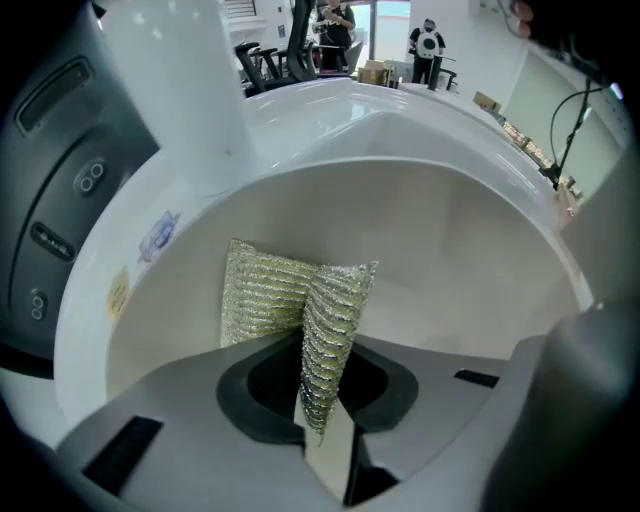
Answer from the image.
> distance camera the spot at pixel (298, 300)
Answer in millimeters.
98 millimeters
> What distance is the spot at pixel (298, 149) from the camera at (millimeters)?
101 millimeters
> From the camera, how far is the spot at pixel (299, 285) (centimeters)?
9.6 centimeters
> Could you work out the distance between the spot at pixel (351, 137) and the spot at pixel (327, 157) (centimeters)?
4.2 centimeters
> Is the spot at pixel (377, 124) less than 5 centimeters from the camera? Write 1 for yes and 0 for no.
0
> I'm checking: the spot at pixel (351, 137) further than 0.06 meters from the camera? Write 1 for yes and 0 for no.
1
